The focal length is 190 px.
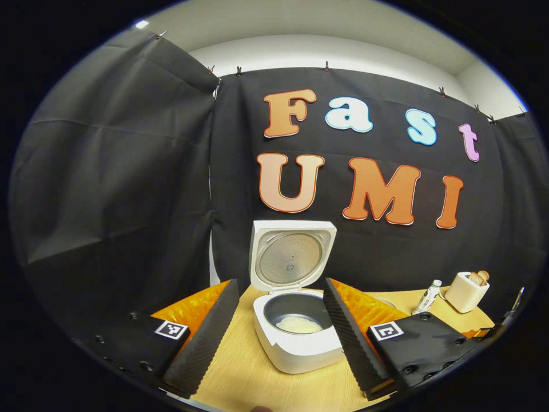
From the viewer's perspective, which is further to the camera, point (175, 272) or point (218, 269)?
point (218, 269)

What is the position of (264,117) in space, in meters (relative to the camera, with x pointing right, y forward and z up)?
(-0.058, 0.898, 0.555)

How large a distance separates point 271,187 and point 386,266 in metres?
0.753

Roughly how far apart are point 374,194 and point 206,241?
3.024 feet

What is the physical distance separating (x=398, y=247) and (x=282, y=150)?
31.75 inches

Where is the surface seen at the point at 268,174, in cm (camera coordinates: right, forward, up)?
(-3.1, 91.1, 18.2)

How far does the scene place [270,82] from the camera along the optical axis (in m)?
0.874

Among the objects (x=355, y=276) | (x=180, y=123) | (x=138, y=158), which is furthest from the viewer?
(x=355, y=276)

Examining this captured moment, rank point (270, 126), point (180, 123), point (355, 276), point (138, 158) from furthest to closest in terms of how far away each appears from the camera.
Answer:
point (270, 126)
point (355, 276)
point (180, 123)
point (138, 158)

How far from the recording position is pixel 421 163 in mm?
664

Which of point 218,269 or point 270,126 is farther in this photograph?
point 218,269

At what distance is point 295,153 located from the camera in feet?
2.819

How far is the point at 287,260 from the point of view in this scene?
48.6 centimetres

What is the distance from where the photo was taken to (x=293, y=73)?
828 mm

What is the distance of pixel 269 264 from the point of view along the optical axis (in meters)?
0.473

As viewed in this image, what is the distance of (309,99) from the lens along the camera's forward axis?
32.08 inches

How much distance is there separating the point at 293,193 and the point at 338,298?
2.577 ft

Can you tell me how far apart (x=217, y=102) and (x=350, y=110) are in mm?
802

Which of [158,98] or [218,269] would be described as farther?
[218,269]

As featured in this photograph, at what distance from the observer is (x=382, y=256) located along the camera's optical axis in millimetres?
756

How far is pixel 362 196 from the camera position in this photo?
2.528 feet

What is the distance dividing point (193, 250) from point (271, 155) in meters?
0.685

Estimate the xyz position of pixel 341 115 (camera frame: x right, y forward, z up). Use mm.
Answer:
(334, 774, 521)
